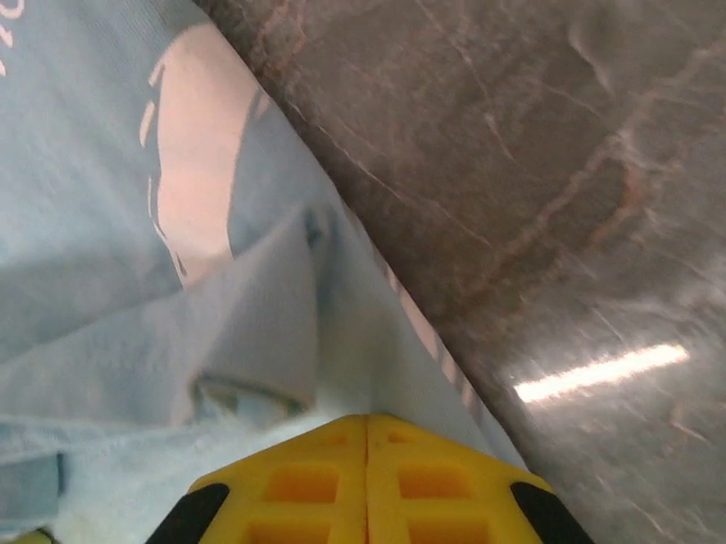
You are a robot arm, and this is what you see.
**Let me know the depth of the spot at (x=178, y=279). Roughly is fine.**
11 centimeters

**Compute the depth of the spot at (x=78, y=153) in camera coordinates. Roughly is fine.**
9 centimeters

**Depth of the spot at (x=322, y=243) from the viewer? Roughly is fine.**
9 centimeters

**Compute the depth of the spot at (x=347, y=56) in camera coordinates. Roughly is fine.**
8 centimeters

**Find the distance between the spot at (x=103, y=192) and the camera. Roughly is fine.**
10 centimeters

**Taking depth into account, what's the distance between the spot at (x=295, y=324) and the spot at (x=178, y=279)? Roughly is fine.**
4 centimeters

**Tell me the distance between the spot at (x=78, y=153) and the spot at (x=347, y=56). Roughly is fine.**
6 centimeters

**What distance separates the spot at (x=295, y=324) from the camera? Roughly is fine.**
9 centimeters

